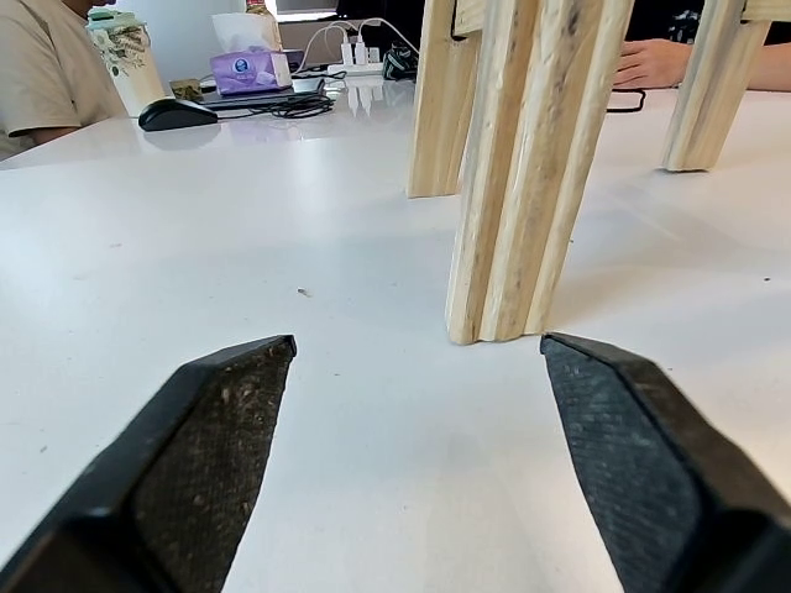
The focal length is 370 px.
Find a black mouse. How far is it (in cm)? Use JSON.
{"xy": [176, 113], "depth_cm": 59.4}
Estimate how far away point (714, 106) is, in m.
0.262
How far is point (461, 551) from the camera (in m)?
0.091
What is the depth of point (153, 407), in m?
0.061
